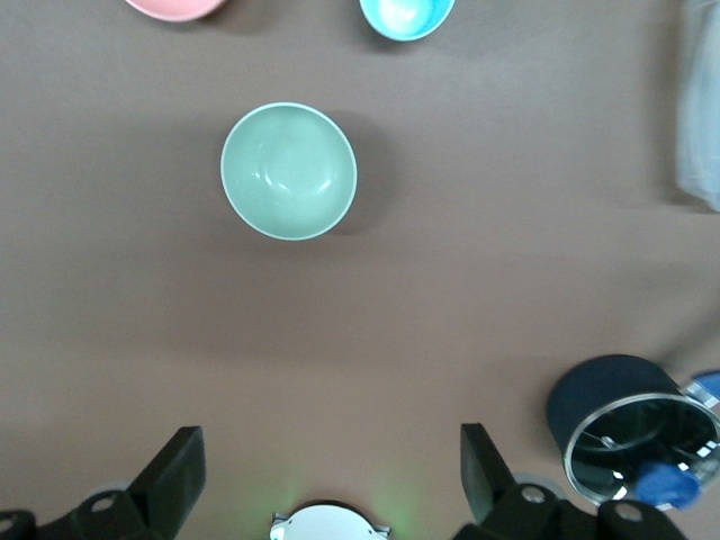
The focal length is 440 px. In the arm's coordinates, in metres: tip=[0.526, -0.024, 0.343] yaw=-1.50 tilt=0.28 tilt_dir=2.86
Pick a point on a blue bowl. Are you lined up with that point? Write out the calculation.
Blue bowl: at (398, 19)
Going straight down, the gripper lands at: (380, 209)
Gap right in the picture ≈ 0.015 m
Gap up in the picture ≈ 0.185 m
Picture right, in the arm's axes = (cos(yaw), sin(yaw)) = (cos(-1.50), sin(-1.50)) = (0.071, -0.997)
Picture up, in the arm's axes = (-sin(yaw), cos(yaw)) = (0.997, 0.071)
Move = gap right · picture right + gap up · picture up = 0.015 · (0.071, -0.997) + 0.185 · (0.997, 0.071) = (0.186, -0.002) m
New position = tip + move = (0.526, -0.024) + (0.186, -0.002) = (0.712, -0.026) m
Length of the move = √(0.186² + (-0.002)²) = 0.186 m
Lined up (within 0.02 m)? 0.186 ≥ 0.02, so no
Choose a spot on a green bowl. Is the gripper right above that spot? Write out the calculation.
Green bowl: at (288, 168)
Going straight down, the gripper lands at: (380, 209)
Gap right in the picture ≈ -0.098 m
Gap up in the picture ≈ 0.047 m
Picture right, in the arm's axes = (cos(yaw), sin(yaw)) = (cos(-1.50), sin(-1.50)) = (0.071, -0.997)
Picture up, in the arm's axes = (-sin(yaw), cos(yaw)) = (0.997, 0.071)
Move = gap right · picture right + gap up · picture up = -0.098 · (0.071, -0.997) + 0.047 · (0.997, 0.071) = (0.040, 0.101) m
New position = tip + move = (0.526, -0.024) + (0.040, 0.101) = (0.566, 0.077) m
Length of the move = √(0.040² + 0.101²) = 0.109 m
Lined up (within 0.02 m)? 0.109 ≥ 0.02, so no
